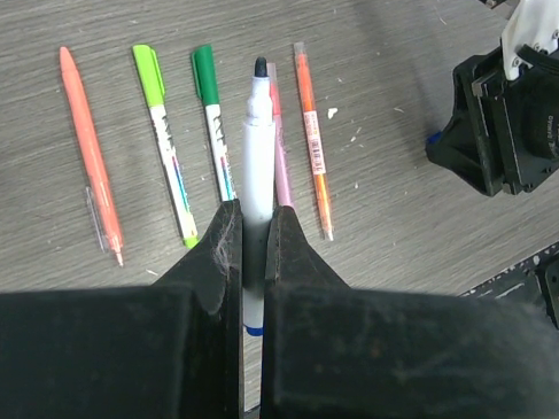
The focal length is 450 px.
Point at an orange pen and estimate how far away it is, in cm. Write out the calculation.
Position in the image: (71, 79)
Opposite edges: (63, 47), (121, 265)
Size in pixels = sqrt((121 - 63)^2 + (265 - 47)^2) = 226 px
True size: about 14.6 cm
Distance from the camera = focal length * true size / size in pixels = 450 * 14.6 / 226 = 29.1 cm
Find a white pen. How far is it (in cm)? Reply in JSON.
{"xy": [258, 152], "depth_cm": 11.8}
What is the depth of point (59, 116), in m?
0.289
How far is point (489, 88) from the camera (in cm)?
28.3
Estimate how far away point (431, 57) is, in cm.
39.4
